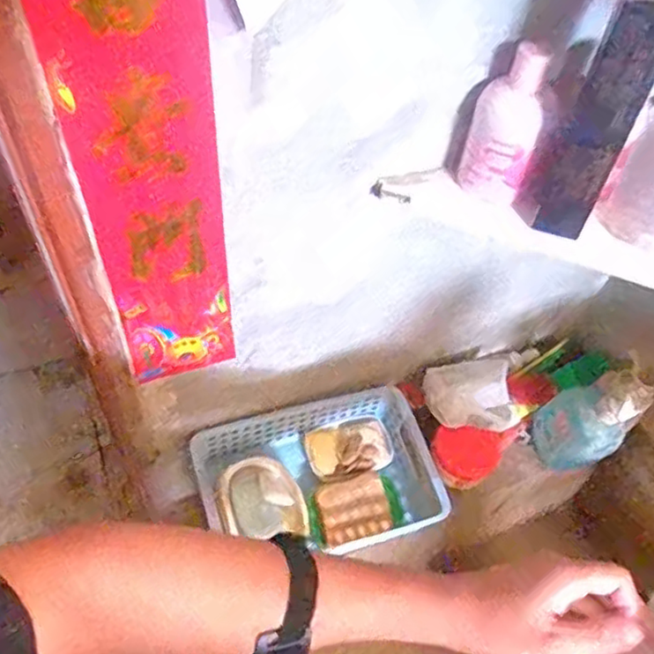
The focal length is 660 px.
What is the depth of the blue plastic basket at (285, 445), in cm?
77.7
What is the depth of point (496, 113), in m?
0.490
